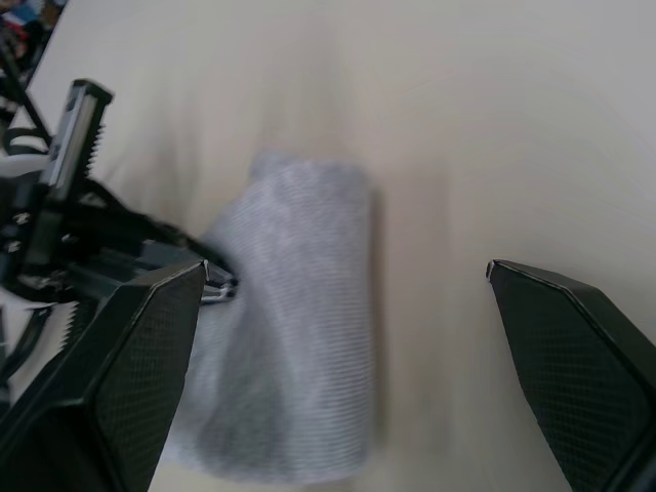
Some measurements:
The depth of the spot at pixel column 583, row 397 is 6.6 cm.
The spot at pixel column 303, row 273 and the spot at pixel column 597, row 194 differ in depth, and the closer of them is the spot at pixel column 597, row 194.
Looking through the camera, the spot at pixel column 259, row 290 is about 12.9 cm away.
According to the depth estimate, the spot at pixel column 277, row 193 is 13.5 cm from the camera.
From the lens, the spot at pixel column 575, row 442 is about 6.8 cm away.
